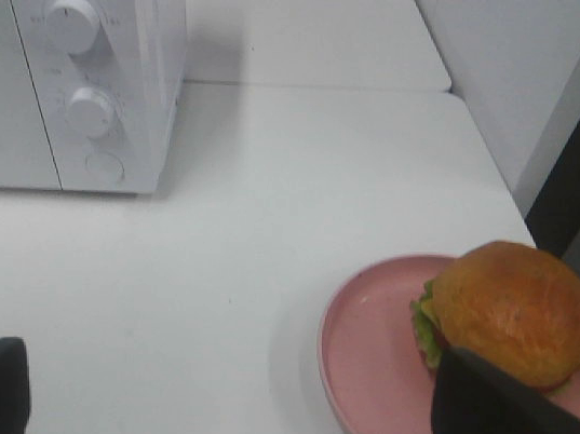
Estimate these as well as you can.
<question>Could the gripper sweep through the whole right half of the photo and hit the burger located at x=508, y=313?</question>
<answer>yes</answer>
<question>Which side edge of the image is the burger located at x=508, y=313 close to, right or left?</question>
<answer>right</answer>
